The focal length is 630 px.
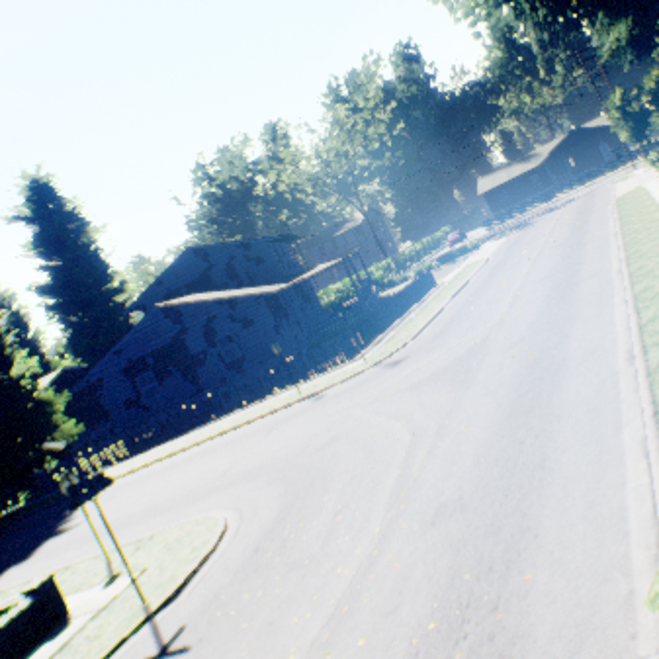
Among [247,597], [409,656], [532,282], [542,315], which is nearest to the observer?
[409,656]

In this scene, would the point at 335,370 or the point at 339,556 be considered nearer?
the point at 339,556

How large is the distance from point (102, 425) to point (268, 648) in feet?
141

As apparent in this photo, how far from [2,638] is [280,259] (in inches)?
1453

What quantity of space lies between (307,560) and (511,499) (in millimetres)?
3640

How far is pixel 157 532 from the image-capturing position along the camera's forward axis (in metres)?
17.3

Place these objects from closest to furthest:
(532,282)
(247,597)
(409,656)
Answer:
(409,656) < (247,597) < (532,282)

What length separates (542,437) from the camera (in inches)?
408

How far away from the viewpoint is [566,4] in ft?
56.3

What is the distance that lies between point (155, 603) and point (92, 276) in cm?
5445

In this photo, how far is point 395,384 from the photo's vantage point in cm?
1956

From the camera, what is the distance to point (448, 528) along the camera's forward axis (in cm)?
926

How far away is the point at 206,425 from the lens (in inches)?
1252

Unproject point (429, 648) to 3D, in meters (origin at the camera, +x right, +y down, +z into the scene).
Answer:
(1.11, 3.25, 7.12)

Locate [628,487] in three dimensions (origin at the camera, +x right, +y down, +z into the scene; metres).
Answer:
(3.70, 1.92, 7.68)

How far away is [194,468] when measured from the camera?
23477 millimetres

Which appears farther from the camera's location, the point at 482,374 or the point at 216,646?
the point at 482,374

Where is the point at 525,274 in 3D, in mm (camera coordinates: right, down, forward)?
(8794, -2460, 27035)

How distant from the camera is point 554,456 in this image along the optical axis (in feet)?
31.2

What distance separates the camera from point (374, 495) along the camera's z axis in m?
11.9

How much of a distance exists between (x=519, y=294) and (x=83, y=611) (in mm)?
16392

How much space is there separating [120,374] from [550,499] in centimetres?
3359

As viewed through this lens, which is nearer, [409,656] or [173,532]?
[409,656]
